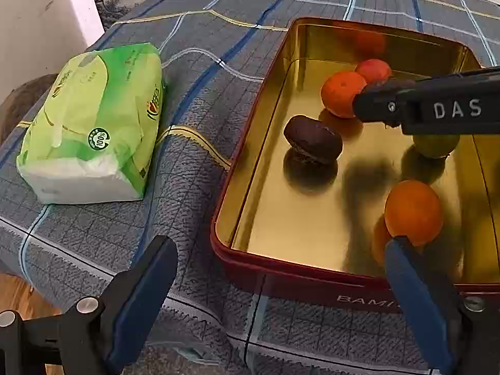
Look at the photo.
Of the two objects, the green tissue pack and the dark brown fruit at (x=310, y=138), the one that is longer in reality is the green tissue pack.
Sliding the dark brown fruit at (x=310, y=138) over to the tangerine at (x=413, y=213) would move it in the image in this vertical direction: down.
The way the tangerine must go, vertically in the frame, to land at the green tissue pack is up.
